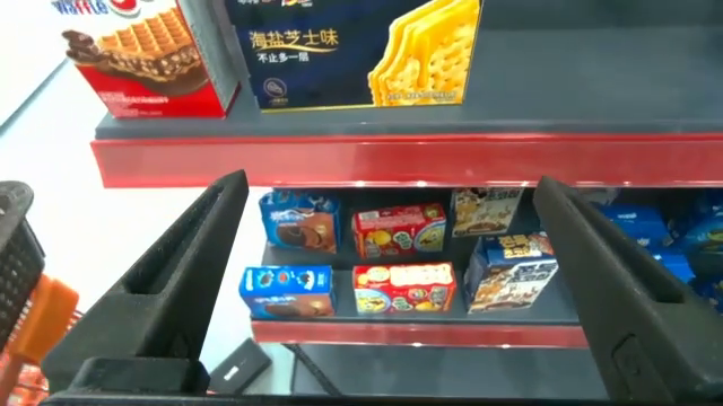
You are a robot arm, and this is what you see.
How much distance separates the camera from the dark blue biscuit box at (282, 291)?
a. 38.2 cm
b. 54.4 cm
b. 54.4 cm
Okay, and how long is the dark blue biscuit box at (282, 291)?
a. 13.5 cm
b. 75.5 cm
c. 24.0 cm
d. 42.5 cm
a. 13.5 cm
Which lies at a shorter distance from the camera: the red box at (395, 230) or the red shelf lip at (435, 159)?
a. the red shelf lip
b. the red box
a. the red shelf lip
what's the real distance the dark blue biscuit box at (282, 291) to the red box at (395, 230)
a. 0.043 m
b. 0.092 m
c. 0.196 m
c. 0.196 m
